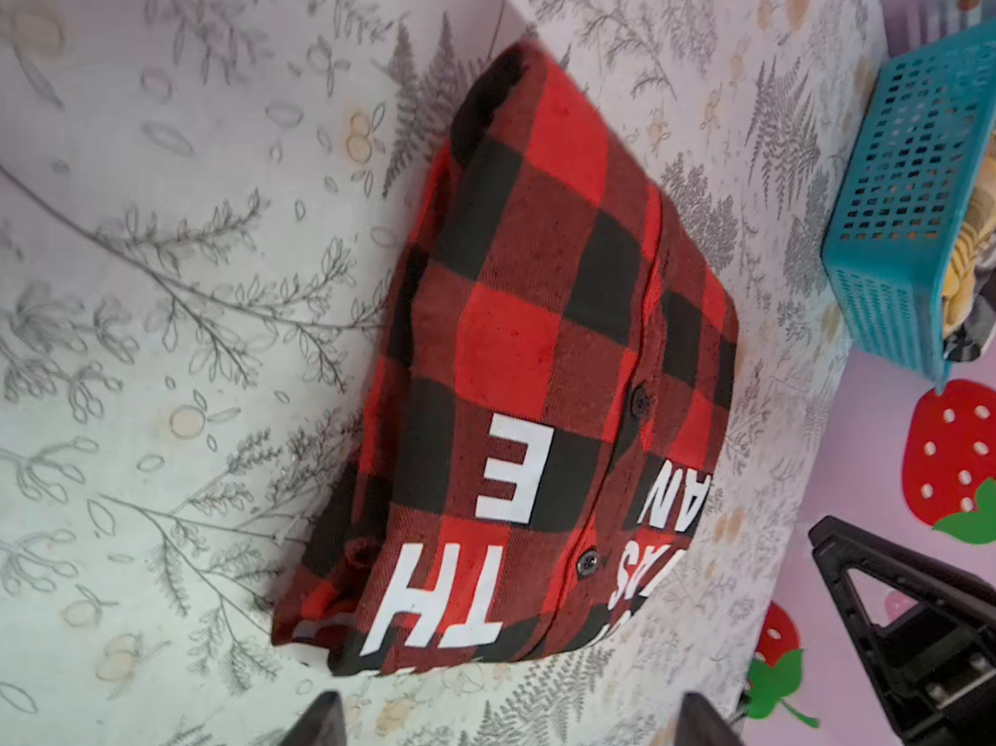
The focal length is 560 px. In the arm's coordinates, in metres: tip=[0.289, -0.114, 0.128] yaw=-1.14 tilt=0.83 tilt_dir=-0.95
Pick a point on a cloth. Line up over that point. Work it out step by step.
Cloth: pixel (506, 524)
Where the gripper would land: (225, 486)
Error right in the image ≈ 0.075 m
Error up in the image ≈ -0.027 m
Image right, in the arm's axes = (cos(yaw), sin(yaw)) = (cos(-1.14), sin(-1.14)) = (0.418, -0.909)
Image up, in the arm's axes = (-sin(yaw), cos(yaw)) = (0.909, 0.418)
Move = error right × image right + error up × image up = 0.075 × (0.418, -0.909) + (-0.027) × (0.909, 0.418) = (0.007, -0.079) m
Target = tip + move = (0.289, -0.114) + (0.007, -0.079) = (0.296, -0.193) m
Length of the move = √(0.007² + (-0.079)²) = 0.079 m
Lined up before moving (within 0.02 m)? 0.079 ≥ 0.02, so no
